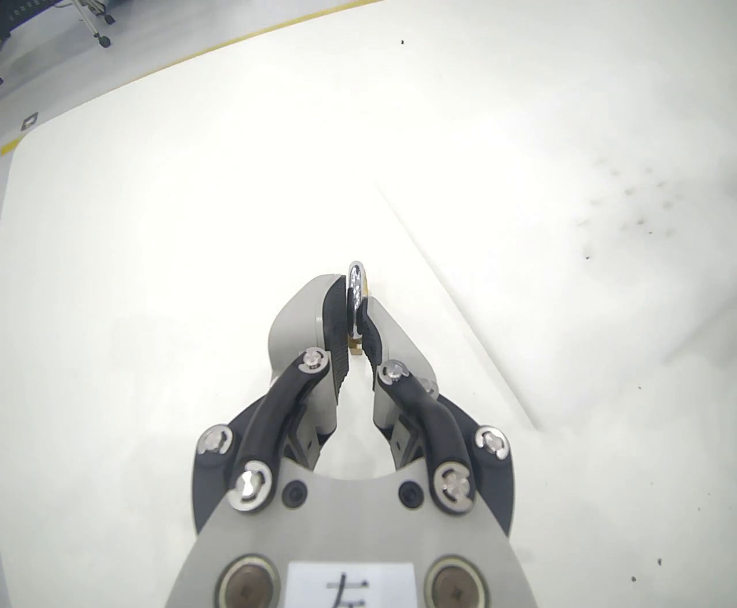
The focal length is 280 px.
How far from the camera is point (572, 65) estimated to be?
0.22 metres

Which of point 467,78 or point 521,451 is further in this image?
point 467,78

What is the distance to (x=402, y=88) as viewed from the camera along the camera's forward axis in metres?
0.23

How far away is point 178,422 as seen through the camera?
16.8 centimetres

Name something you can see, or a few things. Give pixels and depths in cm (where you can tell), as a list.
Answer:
- silver shackle [355,284]
- white table [173,231]: 20.5 cm

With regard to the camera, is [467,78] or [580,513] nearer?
[580,513]

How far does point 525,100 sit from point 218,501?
12.19 inches

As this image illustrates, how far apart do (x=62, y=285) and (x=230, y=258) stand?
142mm

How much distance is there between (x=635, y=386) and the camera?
0.15 meters

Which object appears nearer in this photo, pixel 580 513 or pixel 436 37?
pixel 580 513

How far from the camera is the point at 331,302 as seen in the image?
10.3 centimetres

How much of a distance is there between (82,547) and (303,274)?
228 millimetres

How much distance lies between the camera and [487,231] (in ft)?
0.60

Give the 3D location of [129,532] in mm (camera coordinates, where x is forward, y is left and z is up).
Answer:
(154, 140, -141)

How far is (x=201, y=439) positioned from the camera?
71 mm

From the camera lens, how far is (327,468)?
0.511 feet

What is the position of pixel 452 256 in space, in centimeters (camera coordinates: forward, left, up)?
(18.2, -6.3, 3.2)

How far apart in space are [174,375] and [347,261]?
13.7 cm
